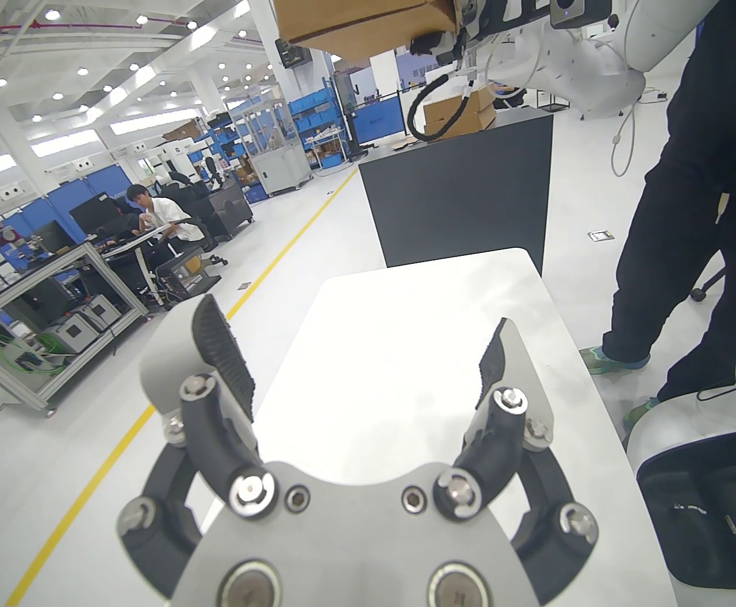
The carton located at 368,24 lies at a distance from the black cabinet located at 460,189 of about 1.12 m.
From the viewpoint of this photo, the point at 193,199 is 3.54 m away.
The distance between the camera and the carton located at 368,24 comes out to 0.14 m.
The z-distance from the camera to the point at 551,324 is 0.51 m.
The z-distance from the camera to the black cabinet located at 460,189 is 1.13 m.
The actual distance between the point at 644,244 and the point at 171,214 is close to 3.58 m.
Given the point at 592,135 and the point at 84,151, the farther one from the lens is the point at 84,151.
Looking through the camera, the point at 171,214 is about 2.82 m away.
